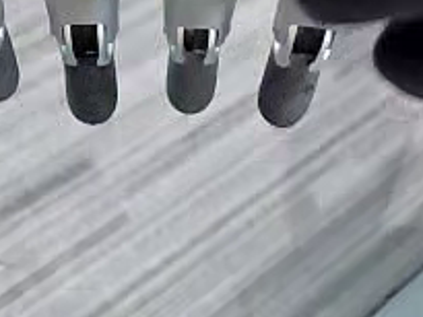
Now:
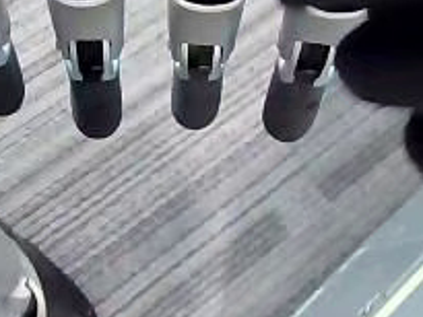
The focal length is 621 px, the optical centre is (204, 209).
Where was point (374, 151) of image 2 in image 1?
[305, 314]
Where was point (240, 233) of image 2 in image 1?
out of view
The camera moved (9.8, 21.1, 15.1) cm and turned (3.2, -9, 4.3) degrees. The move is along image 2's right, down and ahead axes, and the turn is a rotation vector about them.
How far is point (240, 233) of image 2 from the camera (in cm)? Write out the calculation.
Same point in image 1: out of view, so can't triangulate
Depth: about 55.0 cm
